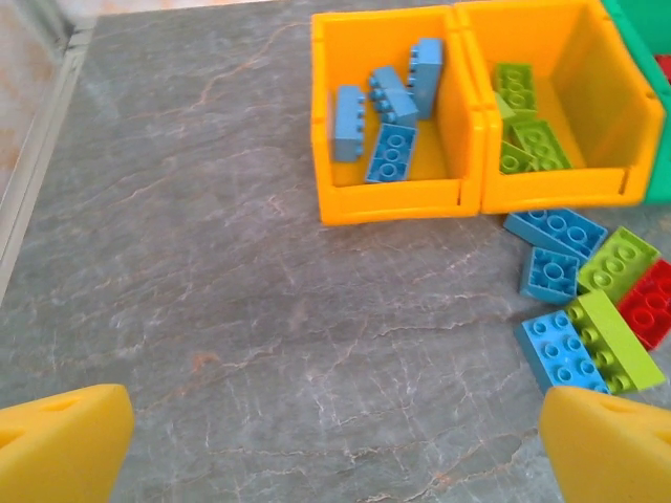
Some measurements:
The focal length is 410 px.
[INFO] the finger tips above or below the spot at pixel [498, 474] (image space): Above.
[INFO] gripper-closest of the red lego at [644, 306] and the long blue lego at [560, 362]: The long blue lego.
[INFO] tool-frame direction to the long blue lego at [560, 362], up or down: Down.
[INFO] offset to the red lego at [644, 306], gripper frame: 21 cm right, 8 cm down and 17 cm forward.
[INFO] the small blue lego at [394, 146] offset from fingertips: 5 cm right, 0 cm up and 28 cm forward.
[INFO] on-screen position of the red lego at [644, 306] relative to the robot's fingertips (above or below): Above.
